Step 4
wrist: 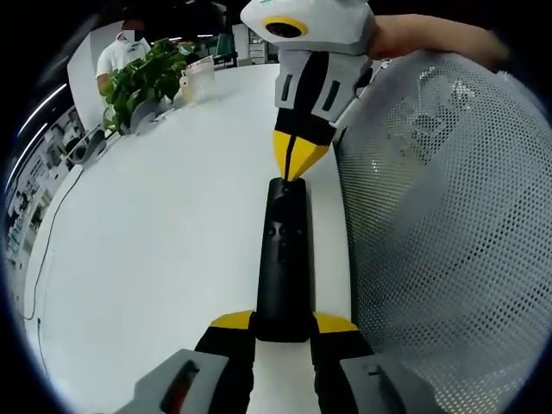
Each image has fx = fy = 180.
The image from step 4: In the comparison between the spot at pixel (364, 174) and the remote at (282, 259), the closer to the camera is the remote at (282, 259).
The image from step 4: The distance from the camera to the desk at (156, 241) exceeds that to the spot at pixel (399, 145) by 0.031 m.
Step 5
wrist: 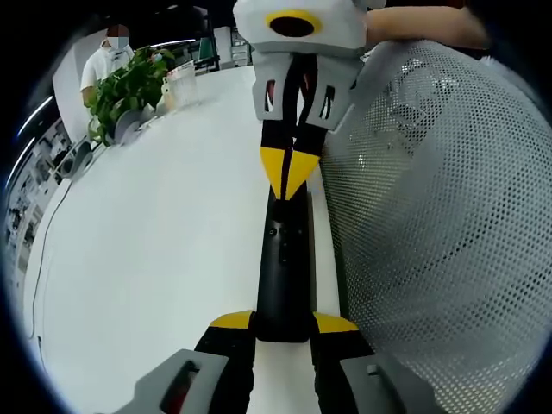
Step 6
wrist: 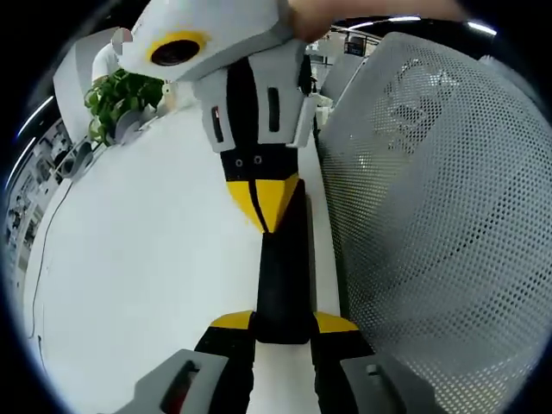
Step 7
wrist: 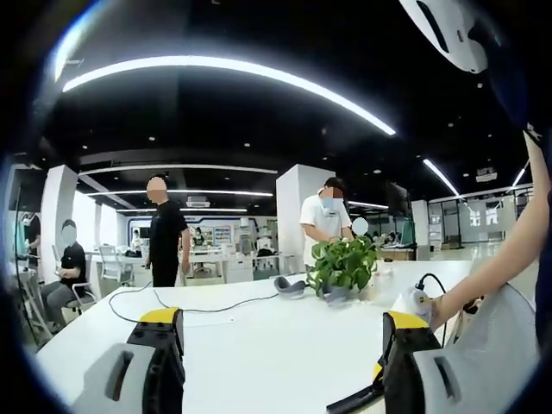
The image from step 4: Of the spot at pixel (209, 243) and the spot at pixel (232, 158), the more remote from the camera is the spot at pixel (232, 158).
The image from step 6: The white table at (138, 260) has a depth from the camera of 0.145 m.
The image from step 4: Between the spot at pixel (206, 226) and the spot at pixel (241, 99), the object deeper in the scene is the spot at pixel (241, 99).
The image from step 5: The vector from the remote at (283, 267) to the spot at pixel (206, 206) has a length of 0.112 m.
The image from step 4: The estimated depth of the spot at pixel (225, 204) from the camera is 0.185 m.
